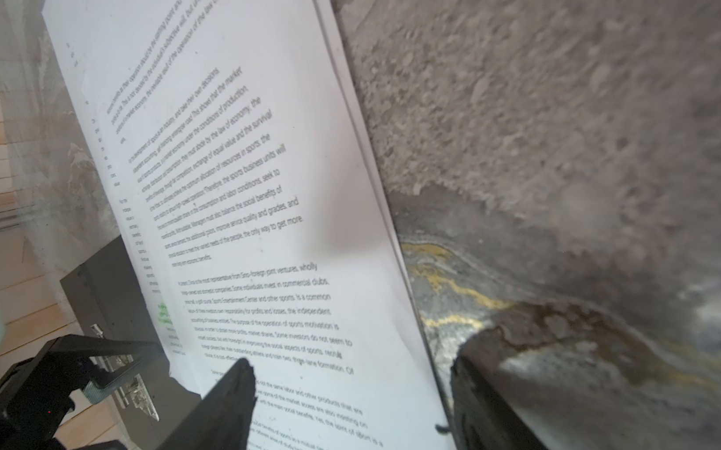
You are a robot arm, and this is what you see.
(1) For the log: distance between the spot at pixel x=259, y=301 and the files seen at x=248, y=177?
Solution: About 0.061 m
(2) Less than 0.2 m from the camera: is that where the files seen at x=248, y=177 is?
Solution: Yes
(3) What's the z-distance of the spot at pixel x=30, y=99 from the camera?
Solution: About 0.297 m
(4) Find the real distance, not the image one, between the spot at pixel x=641, y=388 and the spot at pixel x=417, y=430.
Solution: About 0.074 m
(5) Tell me the distance from the viewpoint to the spot at pixel x=690, y=211.
Solution: About 0.058 m
(6) If I'm looking through this camera, how far away is the spot at pixel x=530, y=153?
Solution: About 0.069 m
